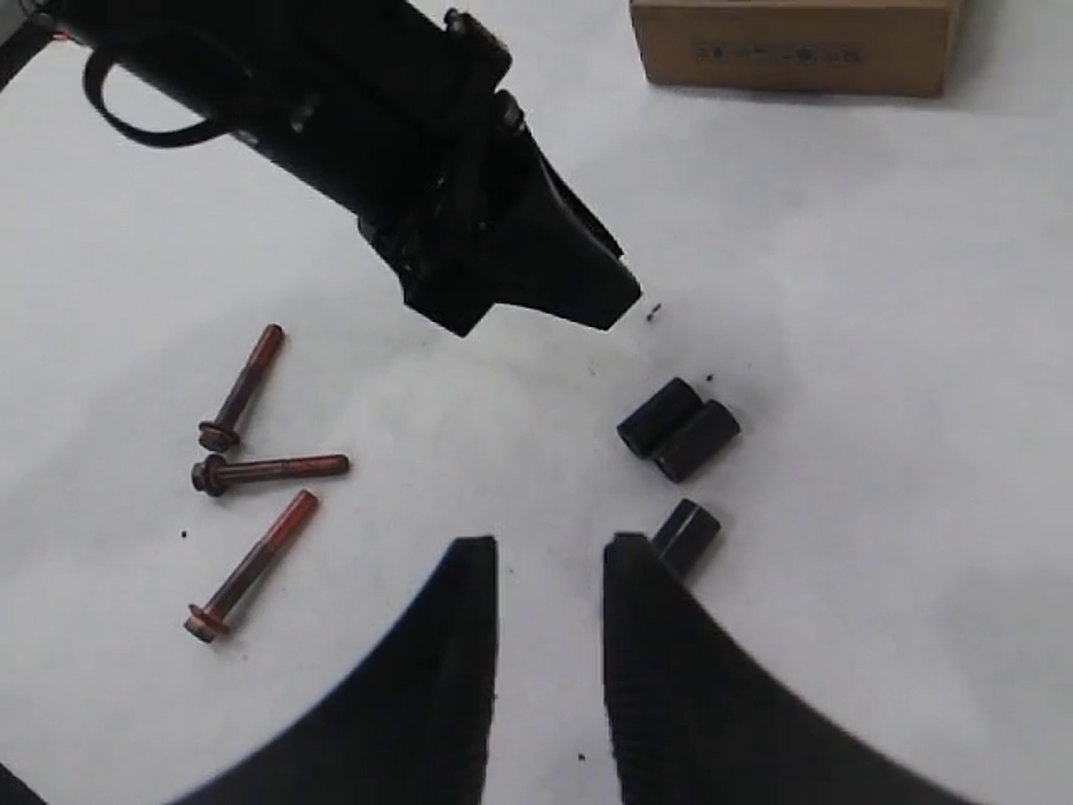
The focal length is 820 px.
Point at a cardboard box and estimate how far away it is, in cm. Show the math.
Position in the image: (797, 41)
Endpoints: (639, 49), (951, 49)
Size in the image = 951 - 639 = 312 px
Actual size ≈ 14.9 cm
Depth = focal length · actual size / size in the image = 820 · 14.9 / 312 = 39.2 cm
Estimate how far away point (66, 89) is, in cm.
64.1
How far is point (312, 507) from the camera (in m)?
0.375
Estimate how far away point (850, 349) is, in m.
0.335
